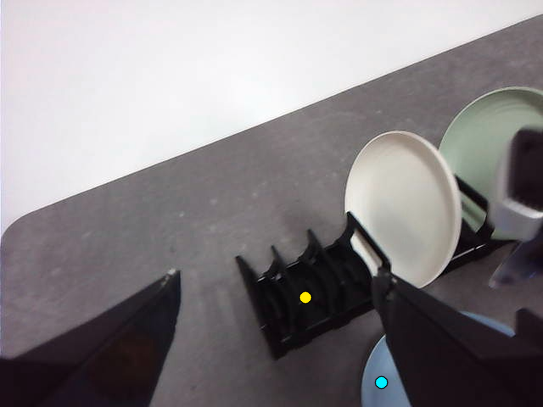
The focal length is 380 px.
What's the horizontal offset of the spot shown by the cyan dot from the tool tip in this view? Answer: right 4.7 inches
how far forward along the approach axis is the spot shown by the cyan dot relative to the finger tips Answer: 8.9 inches
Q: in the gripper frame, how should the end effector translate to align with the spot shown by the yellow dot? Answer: right 1.5 inches, down 9.2 inches
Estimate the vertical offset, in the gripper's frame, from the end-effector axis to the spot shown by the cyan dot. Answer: down 10.7 inches
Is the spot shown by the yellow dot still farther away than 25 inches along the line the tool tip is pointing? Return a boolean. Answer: false
